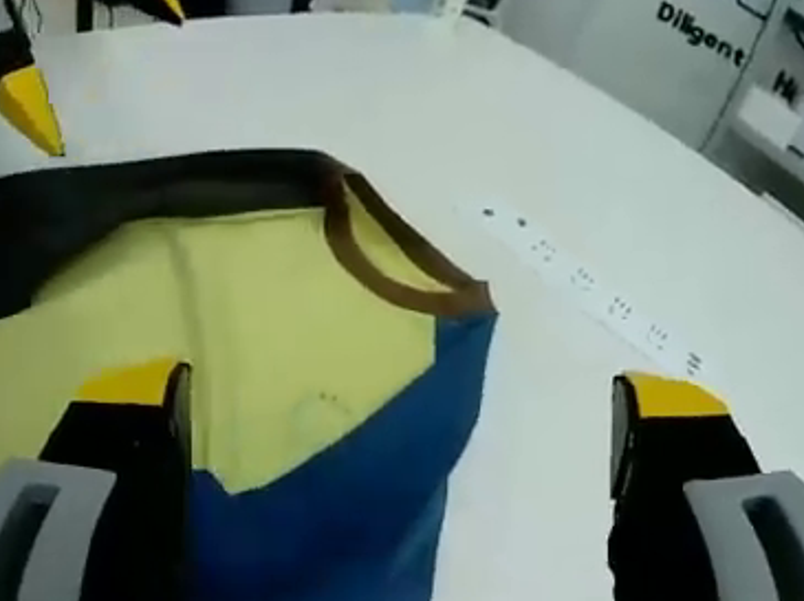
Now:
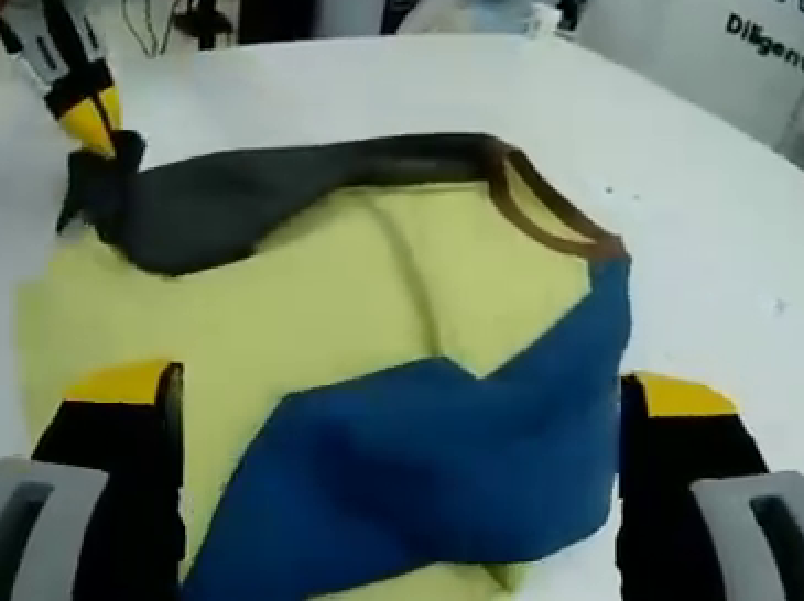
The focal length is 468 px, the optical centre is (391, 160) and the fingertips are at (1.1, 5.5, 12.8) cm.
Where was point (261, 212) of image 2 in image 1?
[45, 251]
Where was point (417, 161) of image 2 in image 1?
[231, 186]
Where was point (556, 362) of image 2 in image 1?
[369, 465]
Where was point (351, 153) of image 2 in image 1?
[157, 174]
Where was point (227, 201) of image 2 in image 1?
[12, 237]
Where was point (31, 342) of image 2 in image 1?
out of view
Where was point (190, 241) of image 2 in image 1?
out of view
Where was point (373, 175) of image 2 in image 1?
[178, 203]
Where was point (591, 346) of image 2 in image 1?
[420, 442]
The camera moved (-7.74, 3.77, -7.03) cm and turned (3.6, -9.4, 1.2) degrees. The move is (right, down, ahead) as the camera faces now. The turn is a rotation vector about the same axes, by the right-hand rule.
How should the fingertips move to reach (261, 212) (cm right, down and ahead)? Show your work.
Match in image 1: (45, 251)
Lens distortion: too large to triangulate
Depth ~ 31.9 cm
Right of the camera ~ -9.2 cm
Down from the camera ~ 3.7 cm
From the fingertips = (right, down, depth) - fingertips = (-9.2, 3.7, 31.9) - (1.1, 5.5, 12.8) = (-10.3, -1.8, 19.1) cm
Between the fingers? no
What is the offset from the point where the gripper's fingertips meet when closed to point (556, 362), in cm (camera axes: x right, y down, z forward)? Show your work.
Match in image 1: (369, 465)
Lens distortion: too large to triangulate
Depth ~ 23.7 cm
Right of the camera ~ 9.4 cm
Down from the camera ~ 11.5 cm
From the fingertips = (right, down, depth) - fingertips = (9.4, 11.5, 23.7) - (1.1, 5.5, 12.8) = (8.3, 6.0, 10.9) cm
Between the fingers? no
